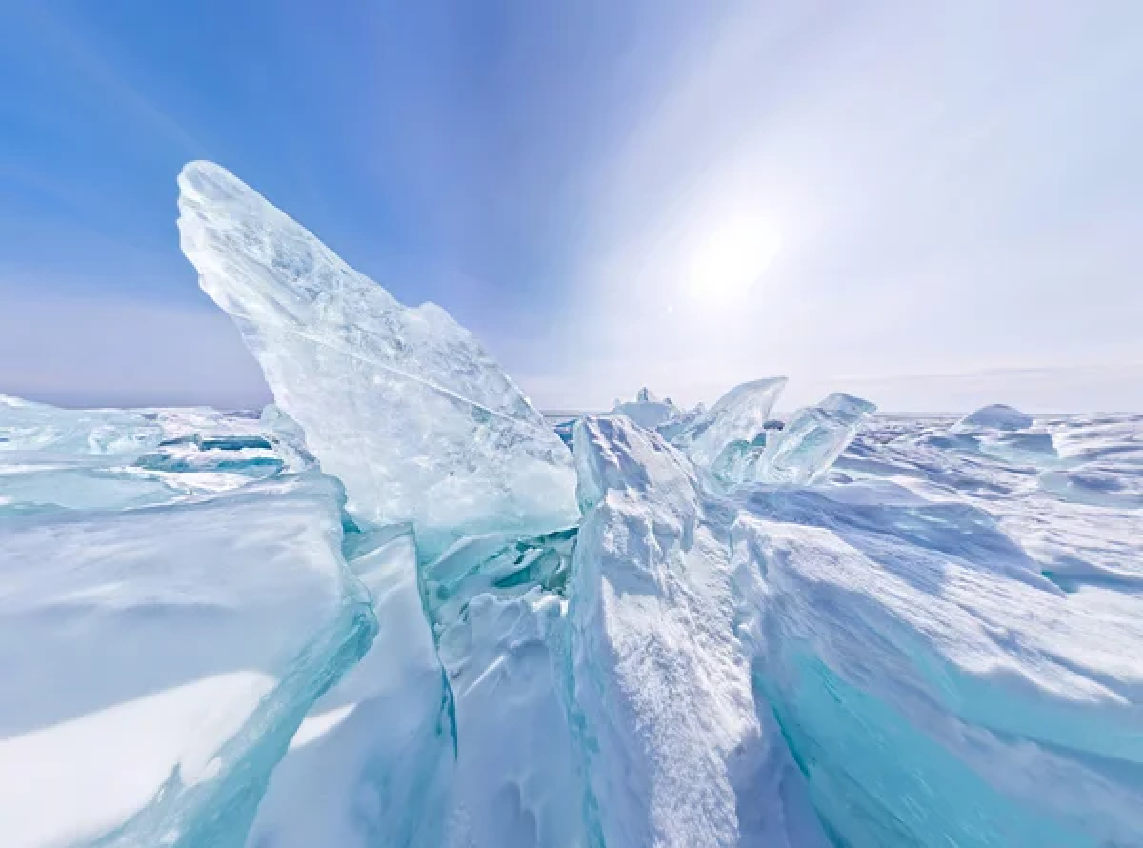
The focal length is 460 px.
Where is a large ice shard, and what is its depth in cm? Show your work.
Pixel: (374, 376)
Endpoints: (180, 185), (553, 528)
Size in pixels = sqrt((553 - 180)**2 + (528 - 185)**2) = 507 px
True size ~ 150.0 cm
Depth = focal length * true size / size in pixels = 460 * 150.0 / 507 = 136.1 cm
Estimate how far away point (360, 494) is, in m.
1.380
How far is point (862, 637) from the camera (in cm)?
64.4
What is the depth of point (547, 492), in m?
1.448
